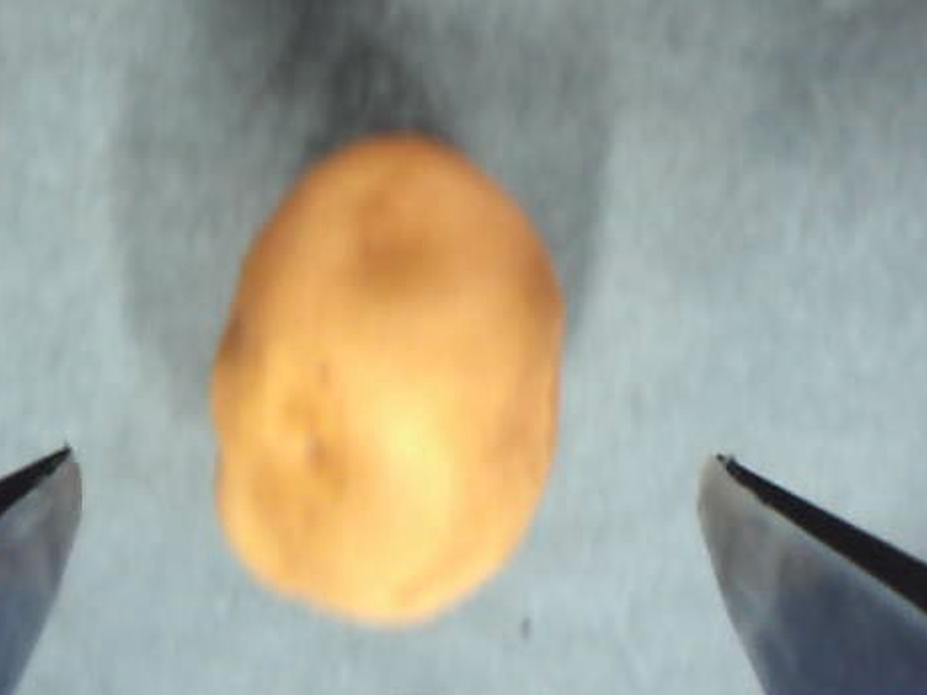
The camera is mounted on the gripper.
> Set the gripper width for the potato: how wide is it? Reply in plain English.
The width across the potato works out to 6.2cm.
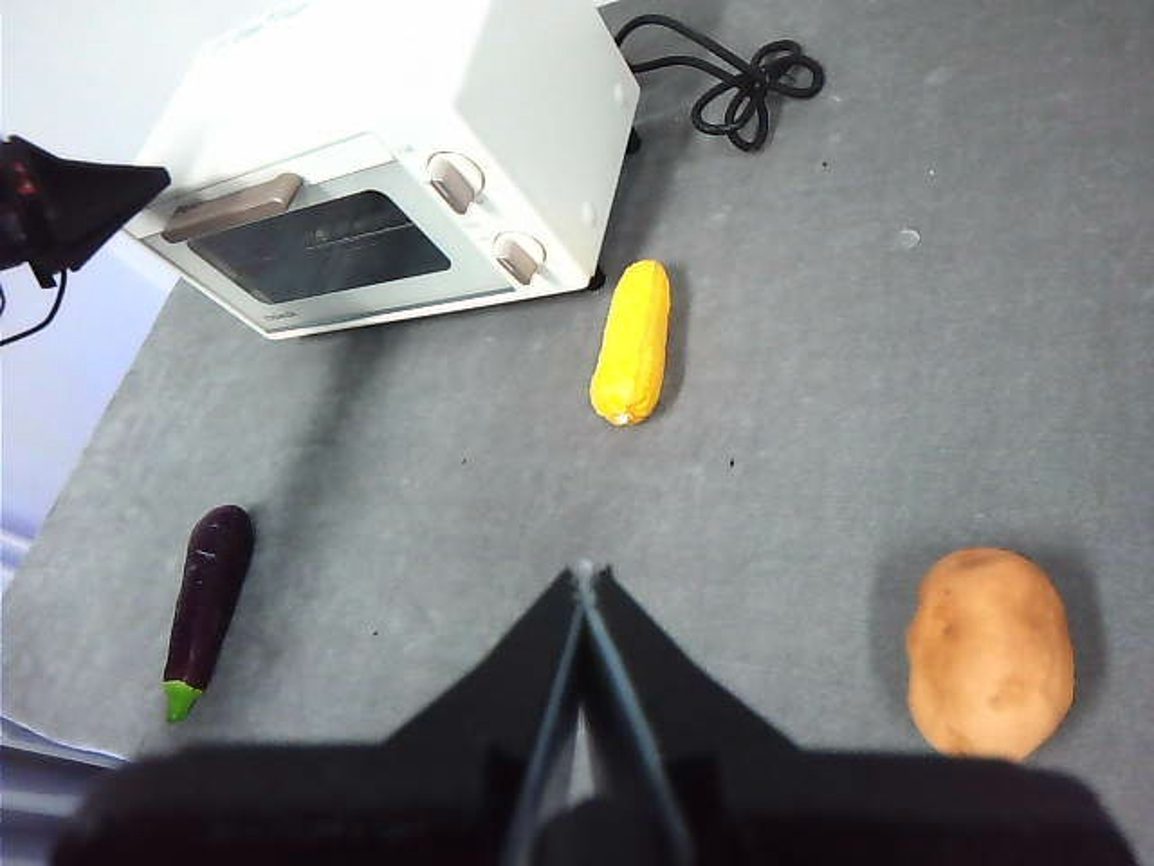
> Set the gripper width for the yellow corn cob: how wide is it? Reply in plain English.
The width across the yellow corn cob works out to 4.5cm.
